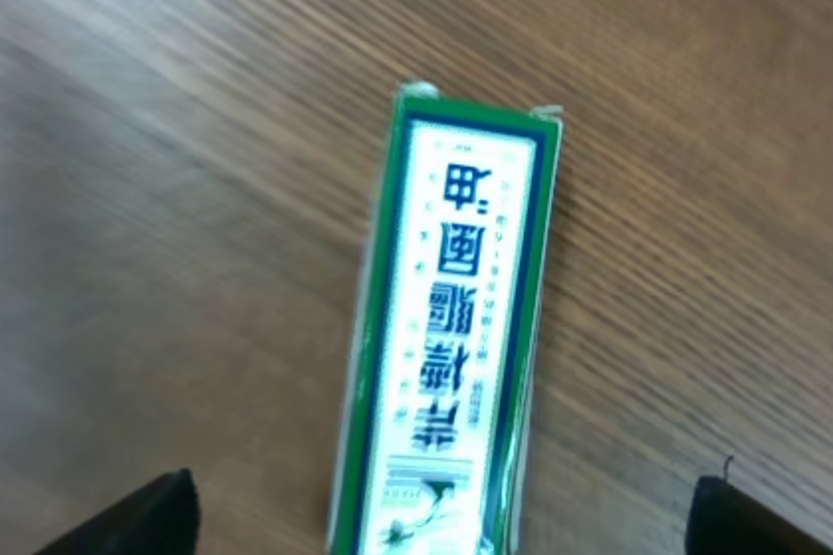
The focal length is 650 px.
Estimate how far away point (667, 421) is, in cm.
15.3
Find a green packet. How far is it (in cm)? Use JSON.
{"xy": [437, 409], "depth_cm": 12.1}
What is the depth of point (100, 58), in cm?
13.6
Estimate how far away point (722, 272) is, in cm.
15.5
